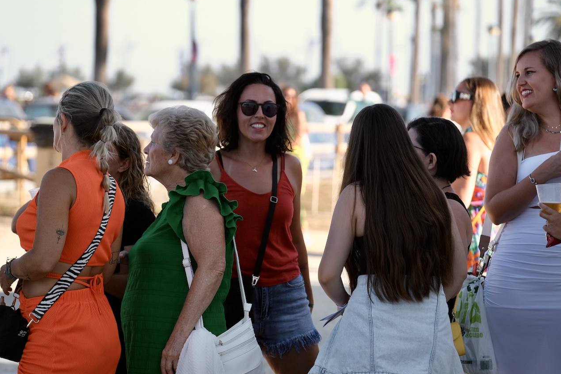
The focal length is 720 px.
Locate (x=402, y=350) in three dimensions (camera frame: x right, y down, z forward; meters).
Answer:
(0.47, 0.63, 2.76)

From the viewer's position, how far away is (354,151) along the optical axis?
9.57 feet

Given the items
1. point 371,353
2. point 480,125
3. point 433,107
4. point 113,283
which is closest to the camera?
point 371,353

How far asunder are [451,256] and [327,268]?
0.50 metres

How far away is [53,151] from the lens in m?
12.1

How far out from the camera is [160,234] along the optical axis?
3023mm

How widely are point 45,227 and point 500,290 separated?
7.04 ft

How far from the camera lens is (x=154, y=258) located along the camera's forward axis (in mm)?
2999

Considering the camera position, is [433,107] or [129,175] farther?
[433,107]

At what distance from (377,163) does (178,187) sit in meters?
0.85

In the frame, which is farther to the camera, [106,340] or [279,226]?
[279,226]

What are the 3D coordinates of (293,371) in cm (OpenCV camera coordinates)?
(7, 96, 376)

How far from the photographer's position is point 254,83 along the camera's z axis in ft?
13.1

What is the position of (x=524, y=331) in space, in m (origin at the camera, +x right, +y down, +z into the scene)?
(1.17, 0.69, 3.44)

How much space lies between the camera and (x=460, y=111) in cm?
539

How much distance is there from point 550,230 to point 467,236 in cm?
44

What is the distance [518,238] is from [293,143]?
4.61 feet

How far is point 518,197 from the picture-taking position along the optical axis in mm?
3478

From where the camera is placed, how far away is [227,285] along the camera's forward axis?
10.2 feet

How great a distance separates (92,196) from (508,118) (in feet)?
7.14

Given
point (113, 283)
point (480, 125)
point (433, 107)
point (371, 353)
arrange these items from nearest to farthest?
point (371, 353), point (113, 283), point (480, 125), point (433, 107)

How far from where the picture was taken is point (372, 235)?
277 cm

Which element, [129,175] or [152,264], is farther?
[129,175]
